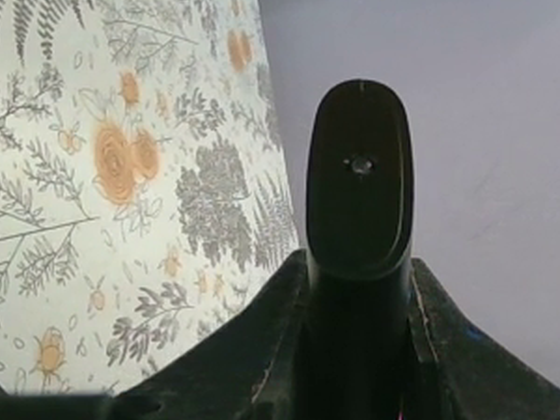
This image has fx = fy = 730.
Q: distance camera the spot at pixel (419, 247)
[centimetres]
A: About 77.3 centimetres.
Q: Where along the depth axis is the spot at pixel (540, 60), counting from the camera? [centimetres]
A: About 73.3 centimetres.
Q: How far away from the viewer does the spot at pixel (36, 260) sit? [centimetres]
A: About 31.8 centimetres.
